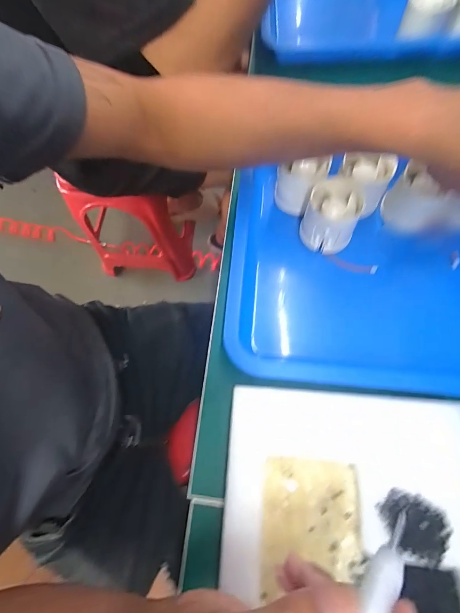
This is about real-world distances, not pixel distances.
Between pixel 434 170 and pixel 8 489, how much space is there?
0.465 meters

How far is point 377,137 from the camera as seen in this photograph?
220 mm

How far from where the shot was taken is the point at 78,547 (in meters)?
0.389

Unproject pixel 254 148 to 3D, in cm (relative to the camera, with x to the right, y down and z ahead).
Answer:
(2.1, -13.4, 25.3)

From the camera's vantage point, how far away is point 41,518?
35.5 cm

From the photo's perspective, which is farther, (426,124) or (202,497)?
(202,497)

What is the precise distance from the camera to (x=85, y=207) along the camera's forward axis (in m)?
0.820

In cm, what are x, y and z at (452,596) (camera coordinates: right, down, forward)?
(15.1, 19.7, 20.3)

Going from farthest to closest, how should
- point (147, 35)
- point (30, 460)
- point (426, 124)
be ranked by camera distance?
point (147, 35) > point (30, 460) > point (426, 124)

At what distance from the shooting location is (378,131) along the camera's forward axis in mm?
217

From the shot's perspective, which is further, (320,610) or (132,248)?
(132,248)

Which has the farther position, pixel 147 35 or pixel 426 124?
pixel 147 35

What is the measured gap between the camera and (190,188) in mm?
677

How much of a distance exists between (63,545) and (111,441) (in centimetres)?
14.1

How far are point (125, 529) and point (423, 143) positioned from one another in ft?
1.797

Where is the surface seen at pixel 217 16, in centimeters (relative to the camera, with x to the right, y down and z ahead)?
(-1.6, -36.3, 37.4)

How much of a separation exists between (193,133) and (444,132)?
185 mm

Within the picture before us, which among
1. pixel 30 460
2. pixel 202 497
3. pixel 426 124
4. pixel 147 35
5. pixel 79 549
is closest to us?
pixel 426 124

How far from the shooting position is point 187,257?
105.4cm

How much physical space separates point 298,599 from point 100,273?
1205mm

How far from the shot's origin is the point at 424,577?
8.06 inches

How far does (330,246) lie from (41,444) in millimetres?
354

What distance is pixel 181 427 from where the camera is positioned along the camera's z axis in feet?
1.627
